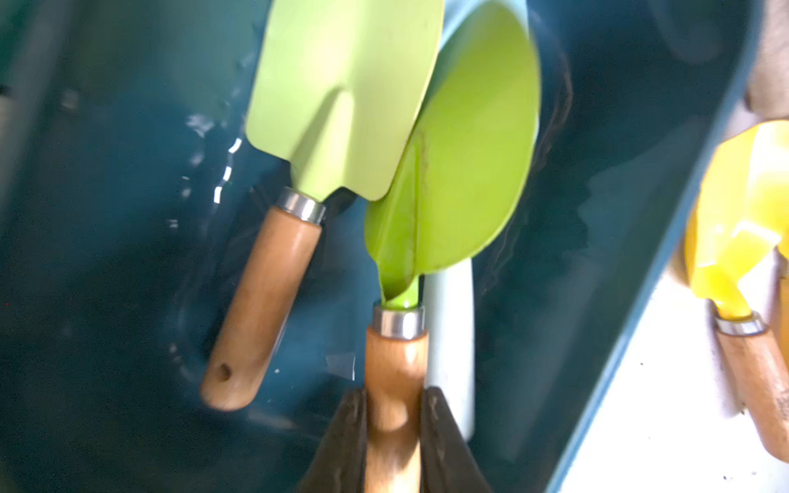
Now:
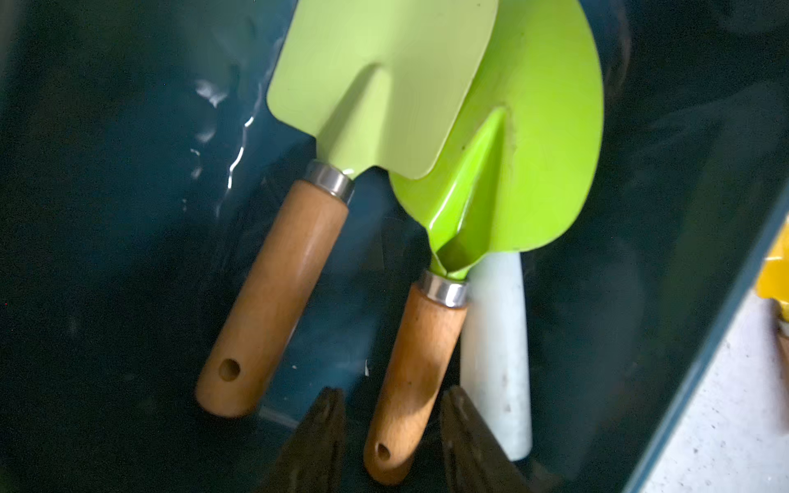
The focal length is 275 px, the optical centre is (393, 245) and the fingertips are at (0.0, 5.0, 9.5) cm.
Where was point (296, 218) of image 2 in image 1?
[269, 242]
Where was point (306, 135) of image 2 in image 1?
[281, 159]
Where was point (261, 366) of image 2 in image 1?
[249, 371]
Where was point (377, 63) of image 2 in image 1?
[340, 87]
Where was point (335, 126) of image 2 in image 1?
[304, 152]
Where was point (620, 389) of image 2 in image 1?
[554, 385]
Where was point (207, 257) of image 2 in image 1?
[194, 270]
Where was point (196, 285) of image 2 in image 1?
[183, 296]
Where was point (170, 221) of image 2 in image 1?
[160, 239]
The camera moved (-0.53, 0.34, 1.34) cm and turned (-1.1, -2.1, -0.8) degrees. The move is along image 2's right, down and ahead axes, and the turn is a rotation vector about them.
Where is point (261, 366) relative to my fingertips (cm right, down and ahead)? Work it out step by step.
In image 1: (249, 371)
Lens distortion: small
Without the rotation = (249, 371) rotated by (1.1, 2.1, 0.8) degrees = (261, 361)
Disparity in y = 361 - 366 = -5 px, too small to triangulate
Estimated depth: about 8.8 cm
Right of the camera: about -4.2 cm
Down from the camera: about 3.6 cm
Offset = (right, down, depth) - fingertips = (-4.2, 3.6, 8.8) - (0.0, 5.0, 9.5) = (-4.2, -1.4, -0.7) cm
Between the fingers? maybe
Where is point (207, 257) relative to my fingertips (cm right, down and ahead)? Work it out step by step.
In image 1: (194, 270)
Lens distortion: small
Without the rotation = (194, 270) rotated by (1.1, 2.1, 0.8) degrees = (209, 261)
Disparity in y = 261 - 257 = 4 px, too small to triangulate
Estimated depth: about 10.8 cm
Right of the camera = (x - centre x) * depth / focal length = (207 - 393) * 10.8 / 275 = -7.3 cm
Down from the camera = (y - centre y) * depth / focal length = (257 - 245) * 10.8 / 275 = 0.5 cm
Offset = (right, down, depth) - fingertips = (-7.3, 0.5, 10.8) - (0.0, 5.0, 9.5) = (-7.3, -4.5, 1.3) cm
Between the fingers? no
